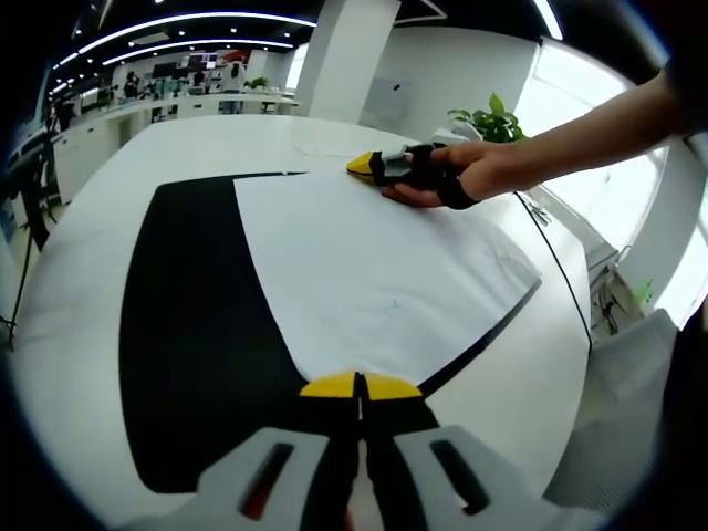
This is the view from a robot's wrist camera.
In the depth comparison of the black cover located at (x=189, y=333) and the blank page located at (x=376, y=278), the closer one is the black cover.
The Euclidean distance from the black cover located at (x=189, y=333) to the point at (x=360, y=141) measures 27.8 inches.
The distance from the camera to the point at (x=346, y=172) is 13.7 inches.
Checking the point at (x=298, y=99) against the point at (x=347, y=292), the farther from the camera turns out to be the point at (x=298, y=99).
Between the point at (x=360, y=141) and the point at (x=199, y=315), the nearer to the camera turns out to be the point at (x=199, y=315).
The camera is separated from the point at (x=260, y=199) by 9.2 inches.
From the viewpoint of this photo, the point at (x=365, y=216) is 10.1 inches away.
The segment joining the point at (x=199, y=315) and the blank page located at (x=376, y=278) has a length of 5.3 inches.
